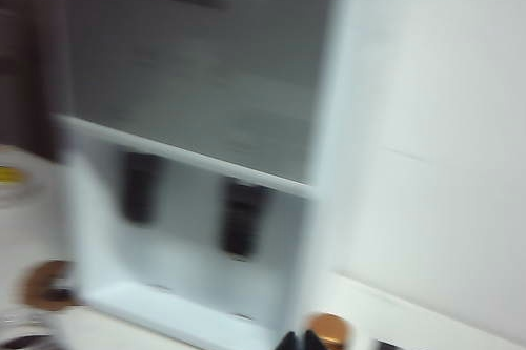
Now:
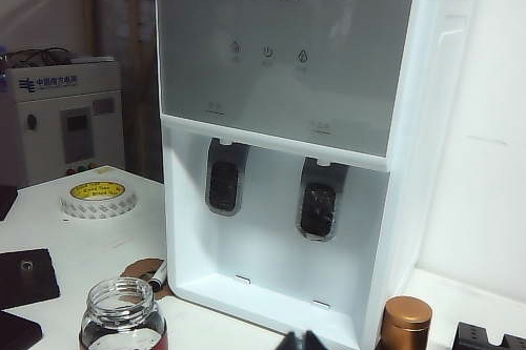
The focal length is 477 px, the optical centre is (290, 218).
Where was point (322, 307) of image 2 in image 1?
[245, 321]
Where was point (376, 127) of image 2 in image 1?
[299, 151]
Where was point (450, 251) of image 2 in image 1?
[375, 257]
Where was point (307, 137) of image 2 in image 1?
[225, 154]
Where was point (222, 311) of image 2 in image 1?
[137, 324]
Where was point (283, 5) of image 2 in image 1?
[202, 13]
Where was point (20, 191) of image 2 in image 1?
out of view
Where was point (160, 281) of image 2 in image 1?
[70, 288]
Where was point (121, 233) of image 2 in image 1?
[28, 231]
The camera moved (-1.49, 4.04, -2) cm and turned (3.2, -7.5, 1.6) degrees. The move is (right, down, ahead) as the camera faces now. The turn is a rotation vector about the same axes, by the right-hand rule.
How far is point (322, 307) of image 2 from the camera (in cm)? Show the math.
In image 1: (245, 321)
Lens distortion: small
Without the rotation = (245, 321) rotated by (-3.2, 7.5, -1.6) degrees = (311, 349)
Shift in y = 349 - 307 = 42 px
Pixels from centre = 349 - 218 = 131 px
Depth = (focal length * move down - pixels from centre * move ahead) / shift = (477 * 4.04 - 131 * (-2)) / 42 = (1927.08 - (-262)) / 42 = 2189.08 / 42 = 52.1 cm
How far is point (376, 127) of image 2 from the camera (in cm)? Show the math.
In image 1: (299, 151)
Lens distortion: small
Without the rotation = (299, 151) rotated by (-3.2, 7.5, -1.6) degrees = (360, 176)
Shift in y = 176 - 127 = 49 px
Pixels from centre = 176 - 218 = -42 px
Depth = (focal length * move down - pixels from centre * move ahead) / shift = (477 * 4.04 - (-42) * (-2)) / 49 = (1927.08 - 84) / 49 = 1843.08 / 49 = 37.6 cm
